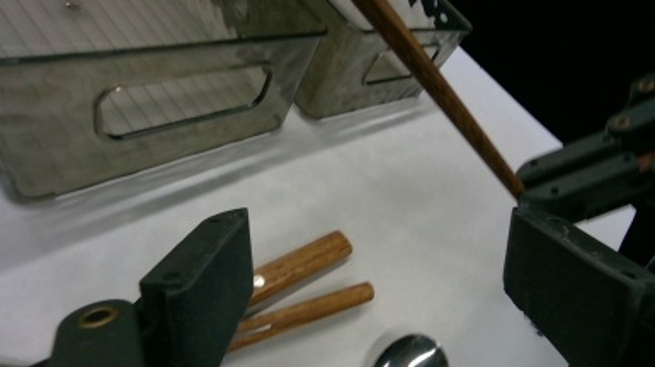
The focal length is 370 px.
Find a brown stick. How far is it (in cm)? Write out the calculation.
Position in the image: (281, 274)
Endpoints: (284, 255), (300, 282)
Size in the image = √((300 − 284)² + (282 − 255)²) = 31 px
True size ≈ 1.5 cm
Distance from the camera = focal length × true size ÷ size in the image = 370 × 1.5 ÷ 31 = 17.9 cm
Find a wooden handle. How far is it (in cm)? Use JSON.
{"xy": [461, 121], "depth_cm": 11.5}
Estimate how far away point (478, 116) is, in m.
0.394
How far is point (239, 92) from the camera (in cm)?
25.1
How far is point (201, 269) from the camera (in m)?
0.070
